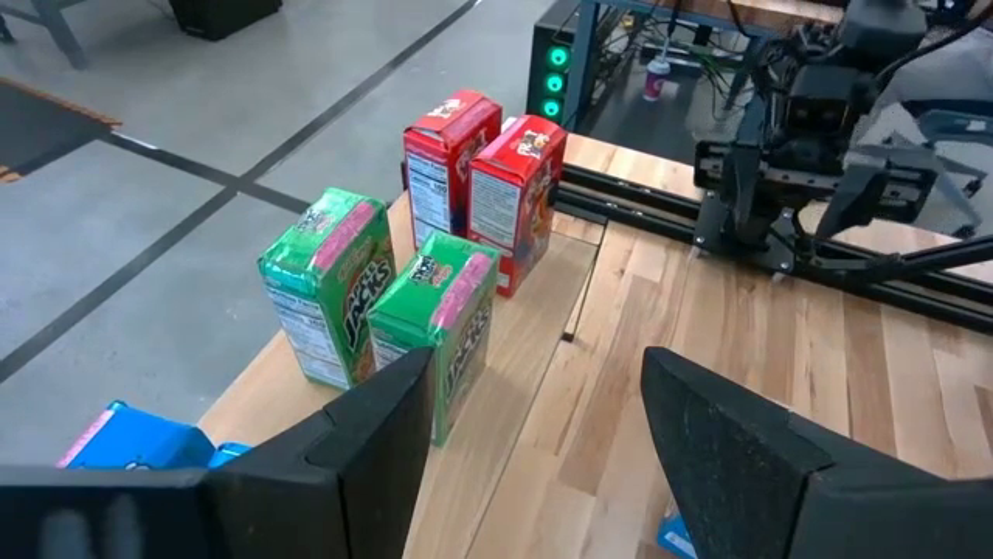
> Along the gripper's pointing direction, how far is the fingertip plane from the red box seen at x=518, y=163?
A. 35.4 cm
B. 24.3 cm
B
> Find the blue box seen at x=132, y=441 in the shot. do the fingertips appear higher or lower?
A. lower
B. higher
B
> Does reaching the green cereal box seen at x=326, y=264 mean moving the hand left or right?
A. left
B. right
A
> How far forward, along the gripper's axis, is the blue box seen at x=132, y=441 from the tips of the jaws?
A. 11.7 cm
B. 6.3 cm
B
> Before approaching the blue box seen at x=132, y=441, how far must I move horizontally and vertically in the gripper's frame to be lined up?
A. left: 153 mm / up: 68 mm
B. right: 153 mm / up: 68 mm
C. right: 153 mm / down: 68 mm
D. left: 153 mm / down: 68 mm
D
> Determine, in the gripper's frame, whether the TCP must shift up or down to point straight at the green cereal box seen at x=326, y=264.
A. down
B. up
A
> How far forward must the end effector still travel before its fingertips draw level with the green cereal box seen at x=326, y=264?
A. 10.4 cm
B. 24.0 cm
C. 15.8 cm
C
